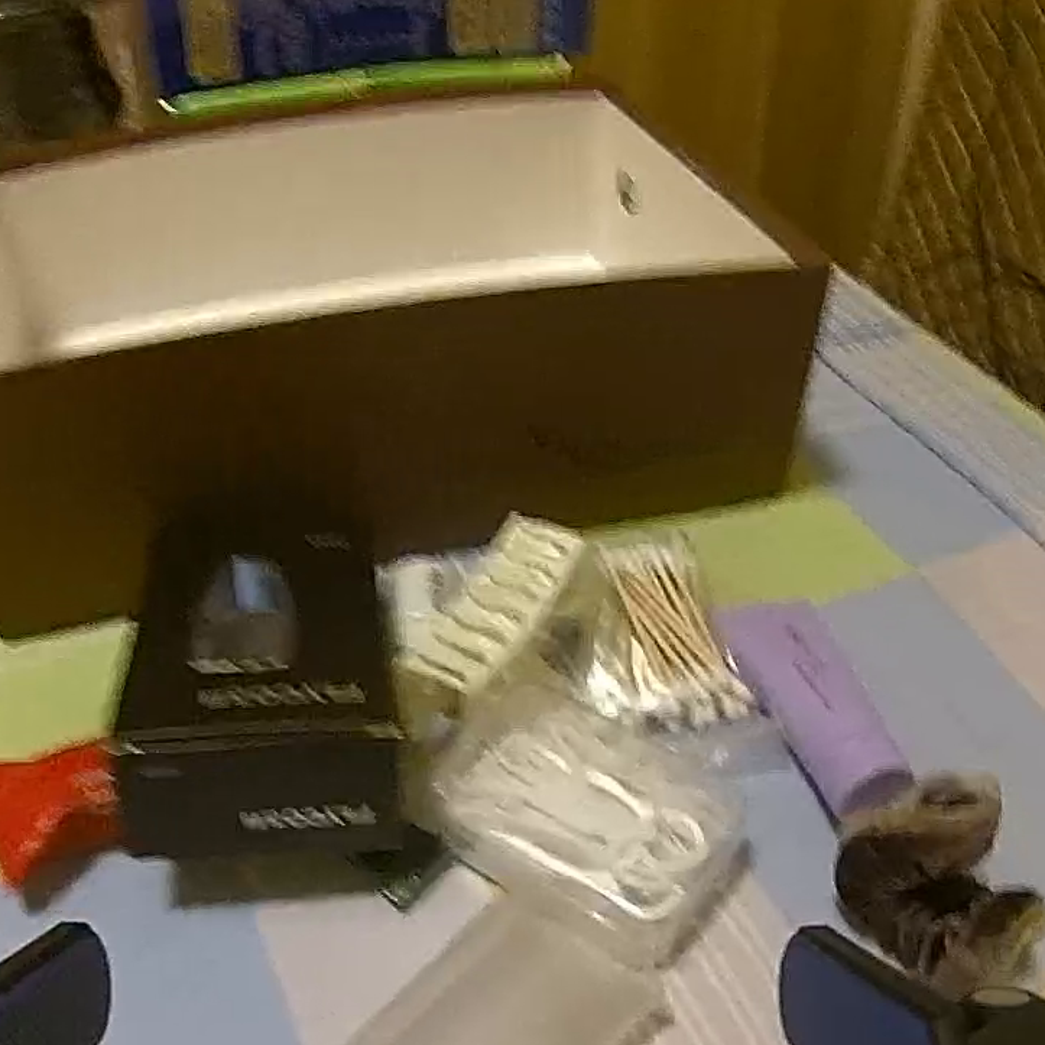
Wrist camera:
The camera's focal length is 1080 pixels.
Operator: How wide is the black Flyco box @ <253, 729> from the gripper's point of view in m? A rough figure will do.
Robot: Roughly 0.08 m.
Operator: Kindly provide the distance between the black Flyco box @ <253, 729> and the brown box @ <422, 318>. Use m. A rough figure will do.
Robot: Roughly 0.16 m.
